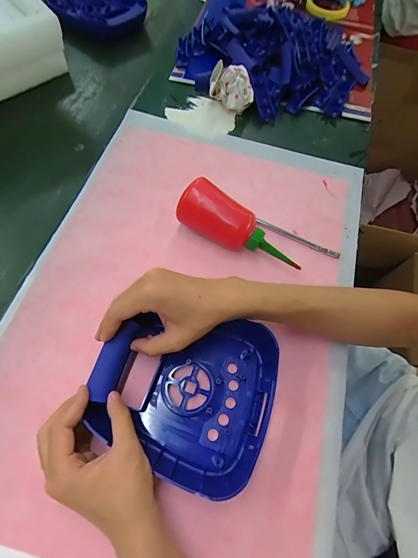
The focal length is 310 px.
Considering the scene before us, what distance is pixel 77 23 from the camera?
1.909 ft

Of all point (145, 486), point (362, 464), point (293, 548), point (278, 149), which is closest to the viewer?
point (145, 486)

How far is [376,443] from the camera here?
42.8cm

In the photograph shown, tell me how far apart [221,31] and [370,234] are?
0.722 m

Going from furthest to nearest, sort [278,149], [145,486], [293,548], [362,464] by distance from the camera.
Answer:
[278,149] > [362,464] > [293,548] > [145,486]

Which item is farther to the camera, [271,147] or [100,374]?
[271,147]

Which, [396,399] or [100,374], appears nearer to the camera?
[100,374]

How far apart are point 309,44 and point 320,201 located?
1.076 ft

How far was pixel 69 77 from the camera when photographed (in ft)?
1.917

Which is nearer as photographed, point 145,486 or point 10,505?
point 145,486

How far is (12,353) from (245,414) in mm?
263

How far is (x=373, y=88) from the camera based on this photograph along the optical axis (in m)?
0.601

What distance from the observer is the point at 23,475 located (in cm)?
30.4

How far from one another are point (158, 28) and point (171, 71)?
149 millimetres

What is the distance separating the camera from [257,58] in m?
0.571

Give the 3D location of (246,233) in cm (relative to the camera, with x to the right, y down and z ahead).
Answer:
(4.9, -5.9, 40.7)

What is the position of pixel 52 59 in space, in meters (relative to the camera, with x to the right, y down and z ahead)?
(-0.276, -0.385, 0.550)

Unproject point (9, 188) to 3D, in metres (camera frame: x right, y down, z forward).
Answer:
(-0.305, -0.138, 0.478)

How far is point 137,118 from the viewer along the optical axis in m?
0.517

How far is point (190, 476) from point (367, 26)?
0.899 meters

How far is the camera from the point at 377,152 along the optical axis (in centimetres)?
123.3

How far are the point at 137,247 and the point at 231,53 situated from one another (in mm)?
417

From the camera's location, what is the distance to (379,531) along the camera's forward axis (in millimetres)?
376
